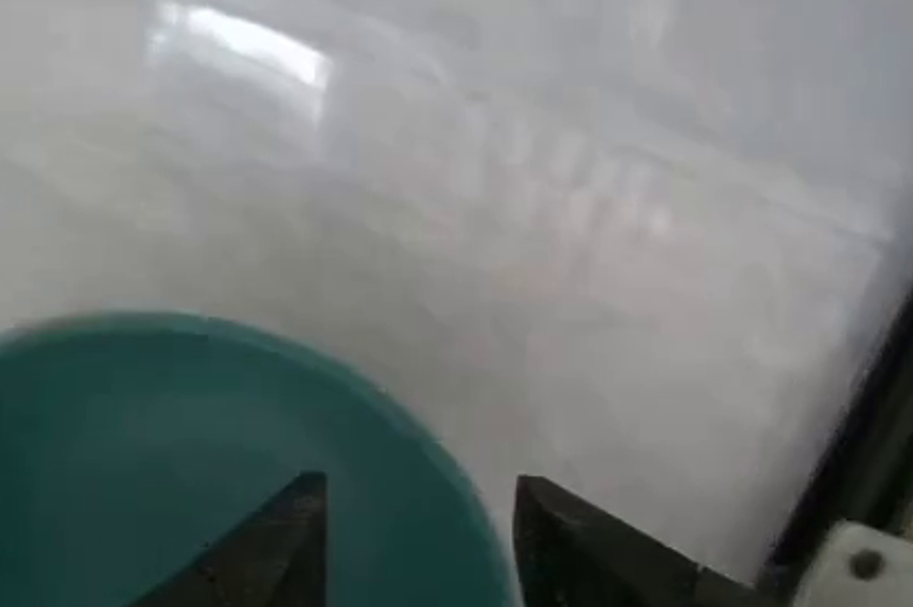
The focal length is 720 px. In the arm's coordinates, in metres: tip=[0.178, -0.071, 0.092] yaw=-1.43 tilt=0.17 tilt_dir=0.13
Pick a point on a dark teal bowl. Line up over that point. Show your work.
Dark teal bowl: pixel (87, 512)
Going straight down, the gripper lands at: (394, 381)
Gap right in the picture ≈ -0.078 m
Gap up in the picture ≈ -0.026 m
Picture right, in the arm's axes = (cos(yaw), sin(yaw)) = (cos(-1.43), sin(-1.43)) = (0.140, -0.990)
Picture up, in the arm's axes = (-sin(yaw), cos(yaw)) = (0.990, 0.140)
Move = gap right · picture right + gap up · picture up = -0.078 · (0.140, -0.990) + (-0.026) · (0.990, 0.140) = (-0.037, 0.074) m
New position = tip + move = (0.178, -0.071) + (-0.037, 0.074) = (0.141, 0.003) m
Length of the move = √((-0.037)² + 0.074²) = 0.083 m
Lined up to begin with (within 0.02 m)? 0.083 ≥ 0.02, so no
